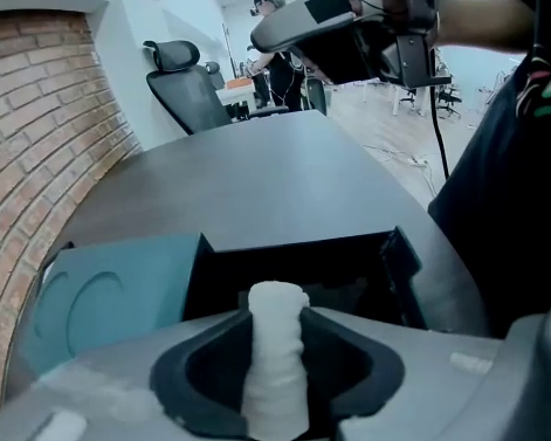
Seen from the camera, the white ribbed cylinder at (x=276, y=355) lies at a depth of 10 cm.
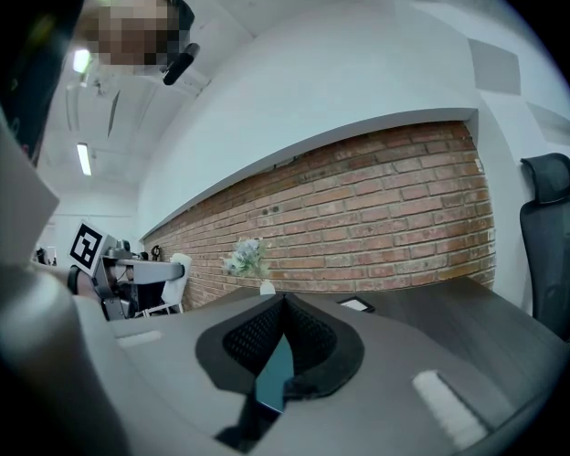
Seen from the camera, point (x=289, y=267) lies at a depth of 69 cm.
